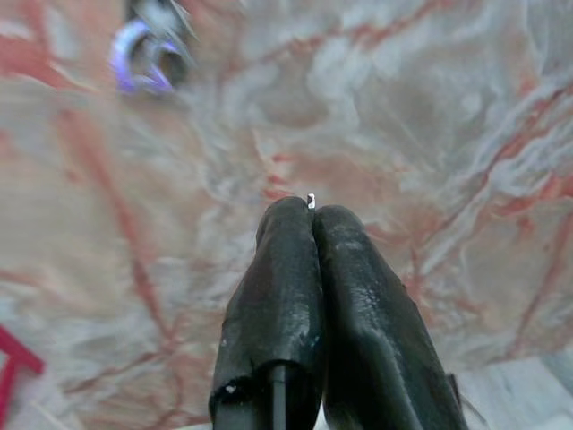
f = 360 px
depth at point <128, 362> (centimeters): 46.1
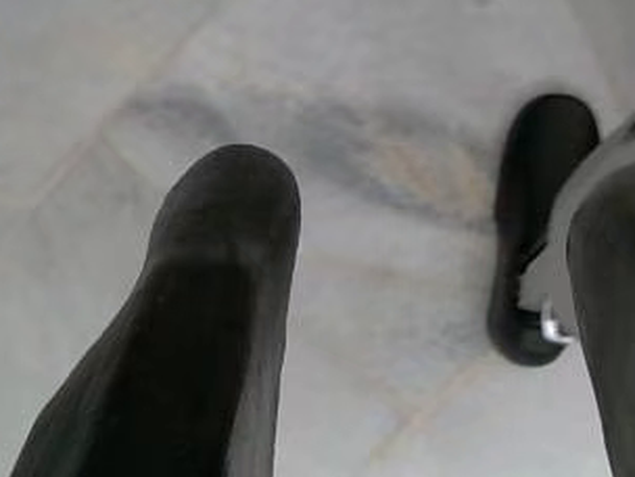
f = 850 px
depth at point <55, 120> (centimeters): 63.2
